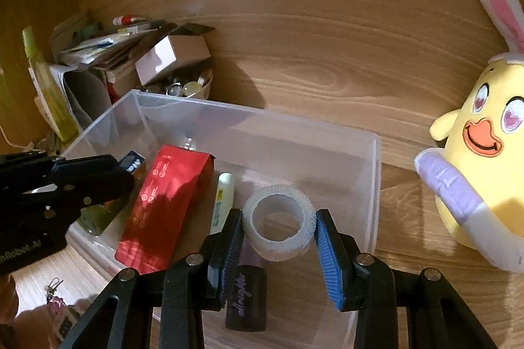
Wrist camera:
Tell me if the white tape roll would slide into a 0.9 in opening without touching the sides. No
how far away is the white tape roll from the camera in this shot 4.8 in
